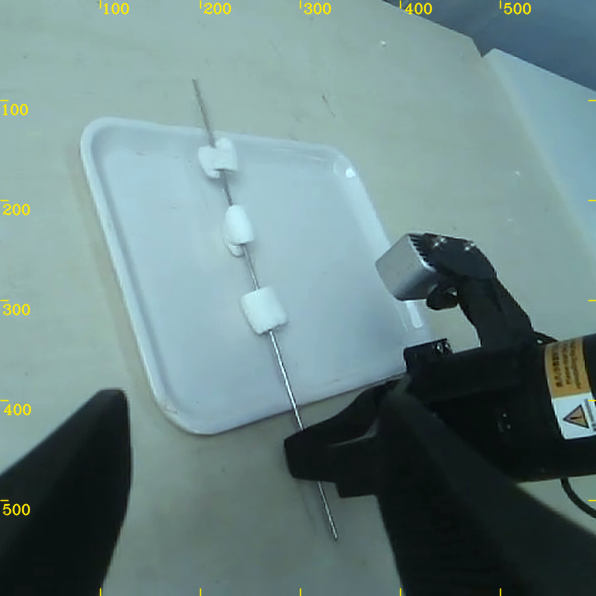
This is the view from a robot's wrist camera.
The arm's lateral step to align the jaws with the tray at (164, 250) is 0.052 m to the left.
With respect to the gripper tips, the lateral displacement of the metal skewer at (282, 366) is 0.018 m to the right.
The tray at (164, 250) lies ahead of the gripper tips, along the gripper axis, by 0.236 m.
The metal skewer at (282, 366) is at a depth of 0.371 m.
